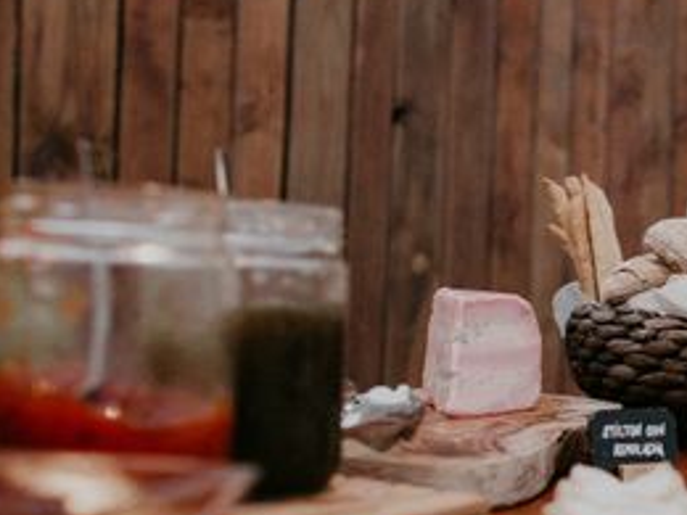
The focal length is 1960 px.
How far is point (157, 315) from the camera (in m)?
0.889
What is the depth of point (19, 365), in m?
0.883
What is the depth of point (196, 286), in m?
0.893
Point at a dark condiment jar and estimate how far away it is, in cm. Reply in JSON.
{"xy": [286, 344], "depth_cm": 91.5}
